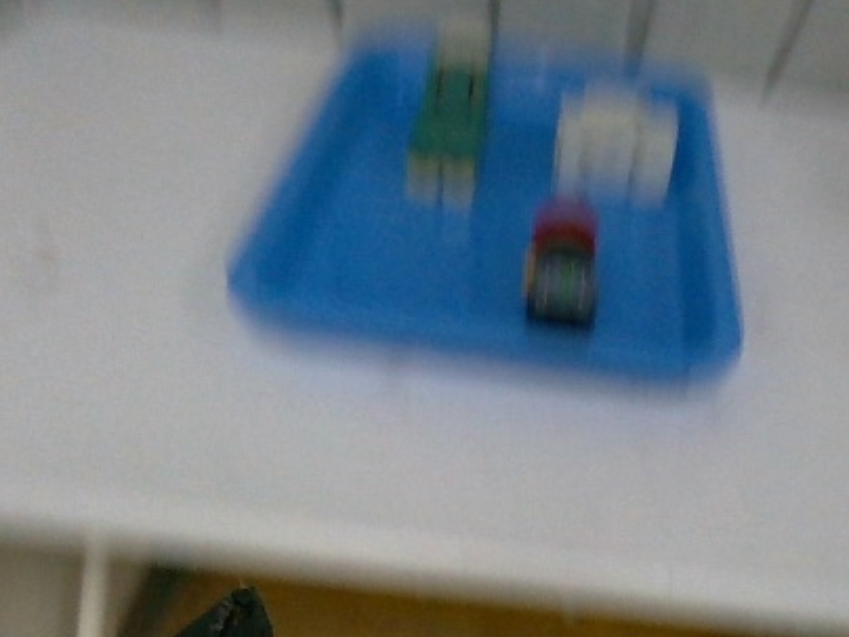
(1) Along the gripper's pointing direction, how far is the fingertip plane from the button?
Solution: 0.341 metres in the pointing direction.
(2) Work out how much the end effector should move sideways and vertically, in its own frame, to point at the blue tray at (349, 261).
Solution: It's 0.106 metres left and 0.093 metres down in the gripper's frame.
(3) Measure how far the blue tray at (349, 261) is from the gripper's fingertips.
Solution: The blue tray is 0.415 metres away.
